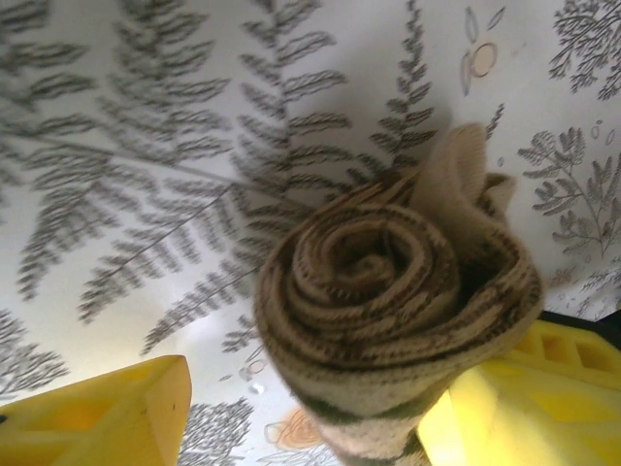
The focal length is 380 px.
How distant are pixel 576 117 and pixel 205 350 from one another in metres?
0.130

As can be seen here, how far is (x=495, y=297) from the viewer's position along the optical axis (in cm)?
7.7

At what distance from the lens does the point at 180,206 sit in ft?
0.256

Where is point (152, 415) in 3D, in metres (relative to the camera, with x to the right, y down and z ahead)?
(-0.032, 0.036, 0.075)

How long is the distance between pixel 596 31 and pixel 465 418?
103 millimetres

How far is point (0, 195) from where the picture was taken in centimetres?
6.4

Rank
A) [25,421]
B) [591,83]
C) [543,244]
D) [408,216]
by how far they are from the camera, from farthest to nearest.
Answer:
[543,244]
[591,83]
[408,216]
[25,421]

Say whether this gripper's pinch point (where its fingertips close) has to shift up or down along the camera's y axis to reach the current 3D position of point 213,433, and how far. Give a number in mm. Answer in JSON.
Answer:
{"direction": "down", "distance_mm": 35}

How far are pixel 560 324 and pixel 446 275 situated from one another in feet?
0.225

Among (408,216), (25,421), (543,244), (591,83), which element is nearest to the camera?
(25,421)

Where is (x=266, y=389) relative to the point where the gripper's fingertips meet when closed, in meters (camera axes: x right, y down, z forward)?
(-0.018, 0.018, 0.034)

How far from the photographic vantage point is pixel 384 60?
7.8 centimetres

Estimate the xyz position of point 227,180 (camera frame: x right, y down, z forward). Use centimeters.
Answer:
(-1.8, -1.1, 7.9)

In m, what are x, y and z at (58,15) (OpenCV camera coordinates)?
(-0.037, -0.032, 0.054)

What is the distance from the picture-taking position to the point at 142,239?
7.9 centimetres

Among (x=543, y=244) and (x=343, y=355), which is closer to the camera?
(x=343, y=355)

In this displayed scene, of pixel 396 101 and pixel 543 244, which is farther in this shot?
pixel 543 244

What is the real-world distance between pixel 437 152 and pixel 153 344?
8.5cm

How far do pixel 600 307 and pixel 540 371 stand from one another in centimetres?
18.5

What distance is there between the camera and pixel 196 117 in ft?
0.228

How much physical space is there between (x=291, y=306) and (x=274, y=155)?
0.032 meters

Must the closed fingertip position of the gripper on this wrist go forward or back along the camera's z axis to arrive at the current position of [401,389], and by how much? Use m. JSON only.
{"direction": "back", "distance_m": 0.019}

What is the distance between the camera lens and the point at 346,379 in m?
0.074

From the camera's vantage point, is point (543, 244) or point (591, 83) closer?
point (591, 83)

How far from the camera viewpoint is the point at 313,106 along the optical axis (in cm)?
7.8

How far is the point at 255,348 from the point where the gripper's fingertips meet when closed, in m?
0.027

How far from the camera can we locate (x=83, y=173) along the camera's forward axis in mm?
67
